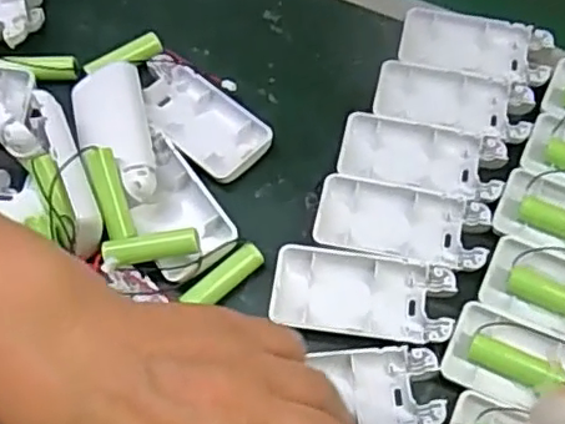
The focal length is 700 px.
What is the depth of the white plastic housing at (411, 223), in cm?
39.6
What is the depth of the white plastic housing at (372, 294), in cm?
37.2
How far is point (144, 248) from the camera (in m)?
0.364
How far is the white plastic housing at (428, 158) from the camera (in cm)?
42.4
